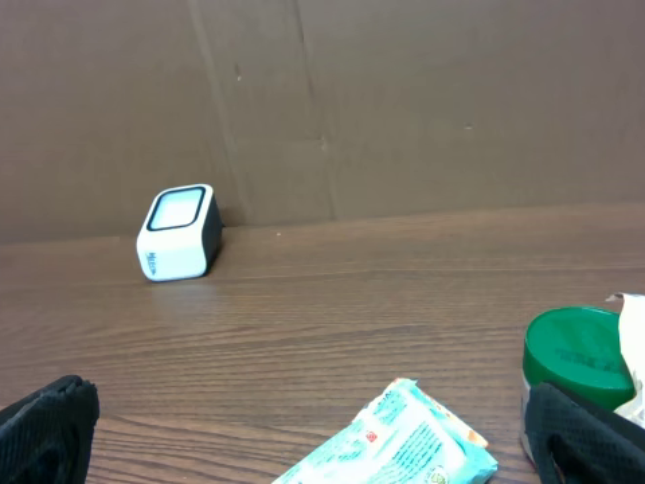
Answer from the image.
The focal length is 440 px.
[request] Estimate how far the spot at (508, 304) lies from the spot at (79, 421) in the physical scene. (in centimetres)
[reply] 38.5 centimetres
[request] Need the closer of the spot at (269, 344) and the spot at (49, 168) to the camera.
[reply] the spot at (269, 344)
[request] Compute the depth of the spot at (79, 421) in camera coordinates. (in centimetres)
[reply] 9.0 centimetres
[request] How far is the spot at (364, 237) beyond the spot at (508, 304) as seen from the camera? (in centimetres)
[reply] 17.9 centimetres
[request] What depth does the camera see the spot at (245, 280) at? (in centimetres)
[reply] 53.6 centimetres
